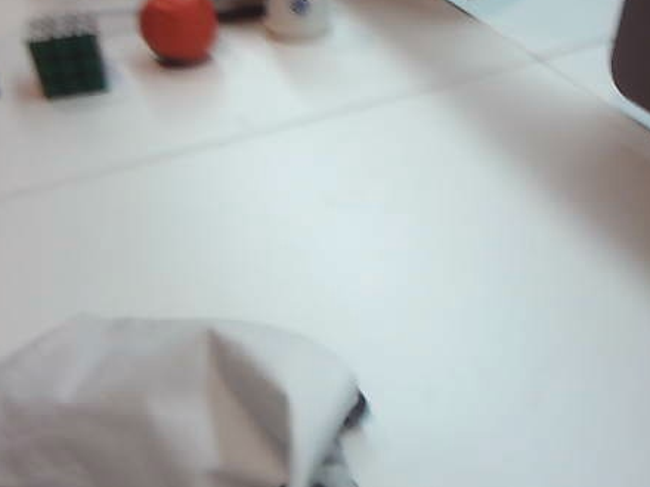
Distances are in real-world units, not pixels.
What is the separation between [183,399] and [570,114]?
536 millimetres

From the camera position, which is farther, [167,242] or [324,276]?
[167,242]

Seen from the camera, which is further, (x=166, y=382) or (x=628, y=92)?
(x=628, y=92)

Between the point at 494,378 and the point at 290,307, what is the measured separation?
132 mm

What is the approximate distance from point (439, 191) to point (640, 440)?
0.768 feet

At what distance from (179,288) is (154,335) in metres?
0.303

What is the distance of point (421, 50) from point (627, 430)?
0.464 metres

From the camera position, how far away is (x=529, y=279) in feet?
1.414

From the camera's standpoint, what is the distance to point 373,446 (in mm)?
345

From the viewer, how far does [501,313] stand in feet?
1.344

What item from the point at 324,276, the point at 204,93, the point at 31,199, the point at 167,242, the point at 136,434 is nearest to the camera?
the point at 136,434

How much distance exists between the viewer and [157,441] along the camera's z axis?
125 millimetres

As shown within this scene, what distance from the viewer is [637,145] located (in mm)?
542

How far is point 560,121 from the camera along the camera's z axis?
576 millimetres

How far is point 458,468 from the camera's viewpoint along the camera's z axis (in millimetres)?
332

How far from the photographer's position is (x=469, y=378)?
37.4cm

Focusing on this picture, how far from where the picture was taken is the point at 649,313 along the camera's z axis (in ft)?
1.318

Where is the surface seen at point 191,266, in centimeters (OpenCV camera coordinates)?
(-9.0, 1.5, 45.9)

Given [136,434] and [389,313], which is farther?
[389,313]

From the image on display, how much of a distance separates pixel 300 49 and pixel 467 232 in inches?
13.16

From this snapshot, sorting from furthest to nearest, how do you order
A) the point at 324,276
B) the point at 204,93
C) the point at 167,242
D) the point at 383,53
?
1. the point at 383,53
2. the point at 204,93
3. the point at 167,242
4. the point at 324,276

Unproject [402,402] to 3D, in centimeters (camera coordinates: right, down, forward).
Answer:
(4.2, 8.6, 36.5)

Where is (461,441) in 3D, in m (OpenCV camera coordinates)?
(0.070, 0.102, 0.343)
